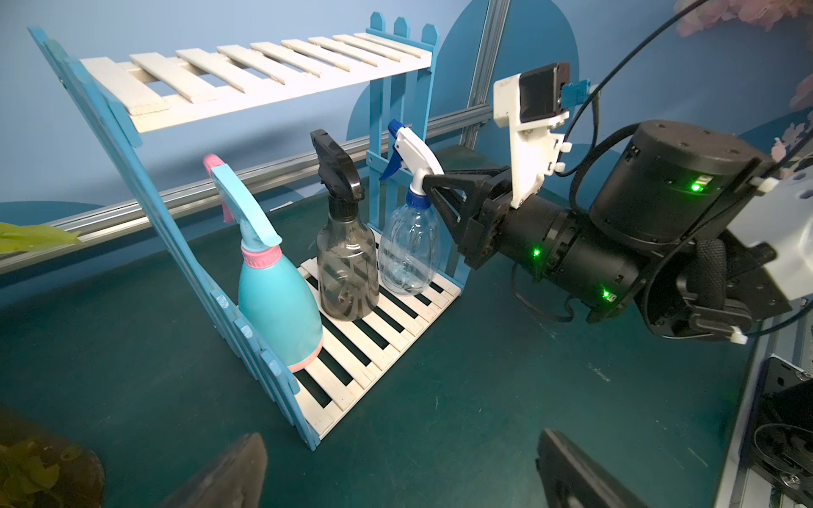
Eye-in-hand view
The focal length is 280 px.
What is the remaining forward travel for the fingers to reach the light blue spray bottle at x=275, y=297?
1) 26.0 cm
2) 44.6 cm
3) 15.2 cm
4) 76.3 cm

3

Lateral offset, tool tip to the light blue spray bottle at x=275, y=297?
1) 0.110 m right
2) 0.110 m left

2

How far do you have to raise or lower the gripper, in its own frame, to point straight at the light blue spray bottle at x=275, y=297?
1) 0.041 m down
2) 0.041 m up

1

